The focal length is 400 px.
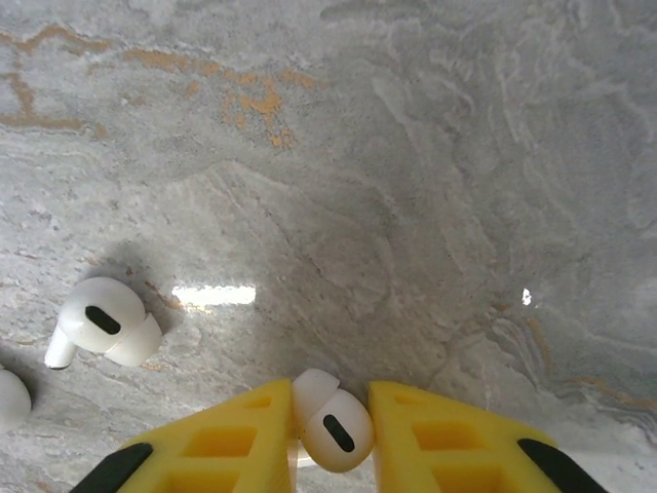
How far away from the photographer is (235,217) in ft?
0.269

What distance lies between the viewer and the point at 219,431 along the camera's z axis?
7.1cm

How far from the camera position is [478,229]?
74mm

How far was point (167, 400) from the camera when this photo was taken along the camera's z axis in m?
0.103

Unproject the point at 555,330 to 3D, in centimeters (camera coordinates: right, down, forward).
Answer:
(4.5, 1.7, 7.9)

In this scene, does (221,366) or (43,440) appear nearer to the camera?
(221,366)

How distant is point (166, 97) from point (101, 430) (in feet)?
0.308

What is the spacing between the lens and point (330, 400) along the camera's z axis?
0.084m

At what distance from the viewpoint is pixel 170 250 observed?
87 millimetres

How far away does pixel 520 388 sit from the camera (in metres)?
0.085

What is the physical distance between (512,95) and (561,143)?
0.012 metres

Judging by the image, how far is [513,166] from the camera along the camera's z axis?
0.069m

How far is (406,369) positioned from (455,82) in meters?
0.059

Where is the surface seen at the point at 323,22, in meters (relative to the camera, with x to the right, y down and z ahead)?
(-0.001, -0.037, 0.066)

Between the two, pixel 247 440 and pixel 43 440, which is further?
pixel 43 440

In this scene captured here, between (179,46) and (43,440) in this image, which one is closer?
(179,46)

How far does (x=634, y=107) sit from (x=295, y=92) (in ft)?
0.182

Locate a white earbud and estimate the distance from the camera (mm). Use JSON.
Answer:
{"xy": [329, 431], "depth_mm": 81}
